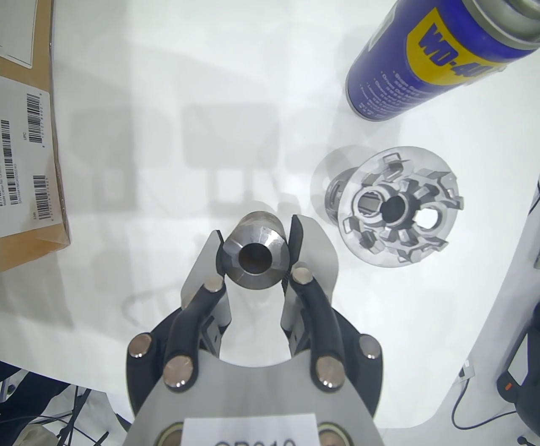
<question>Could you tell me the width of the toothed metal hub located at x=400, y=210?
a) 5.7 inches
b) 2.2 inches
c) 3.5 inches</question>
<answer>b</answer>
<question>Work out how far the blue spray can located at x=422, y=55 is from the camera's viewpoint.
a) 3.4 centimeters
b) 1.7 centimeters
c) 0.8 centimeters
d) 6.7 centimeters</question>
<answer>d</answer>
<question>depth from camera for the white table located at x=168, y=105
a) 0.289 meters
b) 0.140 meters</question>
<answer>b</answer>
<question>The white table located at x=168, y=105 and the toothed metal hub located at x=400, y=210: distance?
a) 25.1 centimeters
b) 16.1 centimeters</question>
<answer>b</answer>
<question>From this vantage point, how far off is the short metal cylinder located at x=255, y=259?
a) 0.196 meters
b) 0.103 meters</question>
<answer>b</answer>
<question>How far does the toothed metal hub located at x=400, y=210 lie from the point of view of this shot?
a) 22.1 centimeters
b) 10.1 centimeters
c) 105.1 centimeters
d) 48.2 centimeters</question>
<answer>b</answer>
